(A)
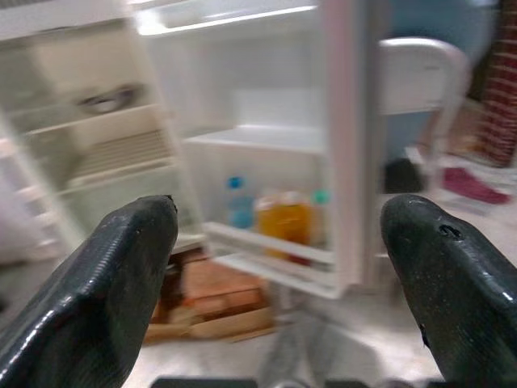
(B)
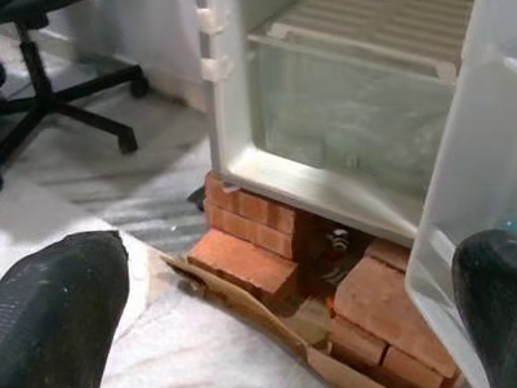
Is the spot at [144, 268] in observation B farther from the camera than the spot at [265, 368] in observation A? Yes.
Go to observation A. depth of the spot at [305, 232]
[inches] ~26.8 in.
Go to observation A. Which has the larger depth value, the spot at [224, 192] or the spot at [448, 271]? The spot at [224, 192].
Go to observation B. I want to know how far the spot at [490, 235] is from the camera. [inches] ~3.6 in.
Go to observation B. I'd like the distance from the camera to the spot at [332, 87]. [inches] ~33.2 in.
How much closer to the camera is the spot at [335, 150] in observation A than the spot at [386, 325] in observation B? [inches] 10.5 in.
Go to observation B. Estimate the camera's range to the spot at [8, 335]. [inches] ~2.4 in.
